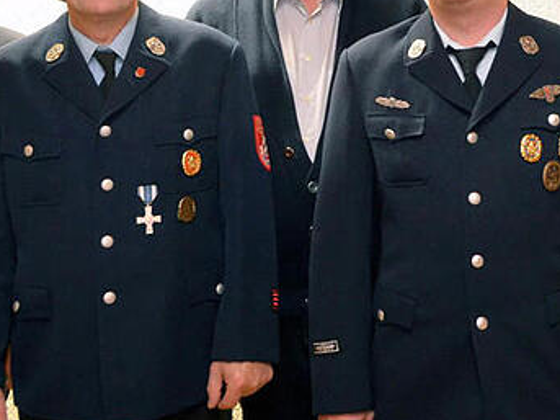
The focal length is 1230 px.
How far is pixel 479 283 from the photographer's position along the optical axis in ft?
7.64

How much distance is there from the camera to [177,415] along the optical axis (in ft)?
8.36

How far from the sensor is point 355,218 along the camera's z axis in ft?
7.87

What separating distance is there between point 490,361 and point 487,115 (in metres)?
0.47

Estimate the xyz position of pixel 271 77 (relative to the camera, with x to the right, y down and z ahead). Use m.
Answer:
(-0.02, -0.31, 2.93)

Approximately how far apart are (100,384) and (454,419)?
2.33 ft

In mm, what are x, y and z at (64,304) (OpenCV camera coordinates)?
(-435, 191, 2537)

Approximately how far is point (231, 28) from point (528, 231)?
41.3 inches

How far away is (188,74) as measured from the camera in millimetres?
2604

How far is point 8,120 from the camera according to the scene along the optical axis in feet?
8.49

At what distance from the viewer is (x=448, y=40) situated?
245 centimetres

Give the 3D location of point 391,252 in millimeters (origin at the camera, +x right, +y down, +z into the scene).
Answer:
(217, 83, 2400)

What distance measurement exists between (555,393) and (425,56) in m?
0.70

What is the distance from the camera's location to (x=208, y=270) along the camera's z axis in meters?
2.57

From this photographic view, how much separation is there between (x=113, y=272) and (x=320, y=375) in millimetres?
471

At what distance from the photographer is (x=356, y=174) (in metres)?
2.41

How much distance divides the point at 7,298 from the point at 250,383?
53 cm

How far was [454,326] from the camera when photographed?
2349 mm
